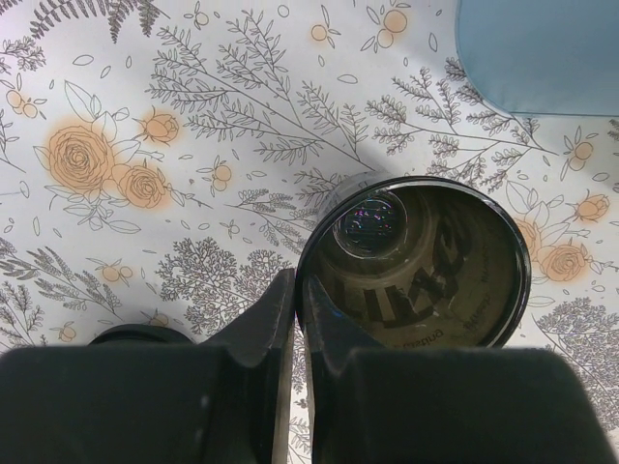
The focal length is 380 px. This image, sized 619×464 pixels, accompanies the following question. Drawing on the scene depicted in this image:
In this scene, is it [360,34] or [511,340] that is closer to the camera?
[360,34]

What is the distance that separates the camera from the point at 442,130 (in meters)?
0.23

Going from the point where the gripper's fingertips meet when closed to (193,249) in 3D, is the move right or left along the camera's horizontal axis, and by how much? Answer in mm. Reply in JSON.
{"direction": "left", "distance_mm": 70}

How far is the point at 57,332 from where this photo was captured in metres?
0.27

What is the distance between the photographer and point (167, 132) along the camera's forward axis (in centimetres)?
22.8

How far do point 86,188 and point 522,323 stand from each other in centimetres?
30.9

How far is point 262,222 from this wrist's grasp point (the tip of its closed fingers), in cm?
10.2

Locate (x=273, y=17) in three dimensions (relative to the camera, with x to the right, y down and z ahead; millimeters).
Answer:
(-16, -120, 208)

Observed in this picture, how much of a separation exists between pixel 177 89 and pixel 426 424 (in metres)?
0.23

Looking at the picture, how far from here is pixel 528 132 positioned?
225mm

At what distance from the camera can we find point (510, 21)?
0.527 feet

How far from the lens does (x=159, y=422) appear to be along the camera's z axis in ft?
0.10

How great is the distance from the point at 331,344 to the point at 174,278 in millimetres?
203

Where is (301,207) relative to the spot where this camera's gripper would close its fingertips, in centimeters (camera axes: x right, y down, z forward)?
(0.1, -3.6, 9.2)

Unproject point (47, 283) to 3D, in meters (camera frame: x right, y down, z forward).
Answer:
(-0.176, 0.033, 0.260)

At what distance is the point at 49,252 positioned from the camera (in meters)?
0.25

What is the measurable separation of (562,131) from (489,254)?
4.94 inches

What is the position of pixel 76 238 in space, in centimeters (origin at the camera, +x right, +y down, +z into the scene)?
(-14.9, 0.2, 25.0)

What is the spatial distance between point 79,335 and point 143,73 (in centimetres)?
18.9

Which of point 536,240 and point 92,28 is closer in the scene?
point 92,28

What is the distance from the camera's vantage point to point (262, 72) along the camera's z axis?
216 millimetres

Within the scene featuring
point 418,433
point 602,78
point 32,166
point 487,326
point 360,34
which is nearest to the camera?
point 418,433

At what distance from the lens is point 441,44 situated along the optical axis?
211mm

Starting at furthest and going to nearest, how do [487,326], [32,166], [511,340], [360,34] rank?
[511,340], [32,166], [360,34], [487,326]

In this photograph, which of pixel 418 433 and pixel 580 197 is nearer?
pixel 418 433

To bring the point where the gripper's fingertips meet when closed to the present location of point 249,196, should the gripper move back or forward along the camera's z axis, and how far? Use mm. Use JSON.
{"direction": "forward", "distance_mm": 90}

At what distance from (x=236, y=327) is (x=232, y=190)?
0.16 m
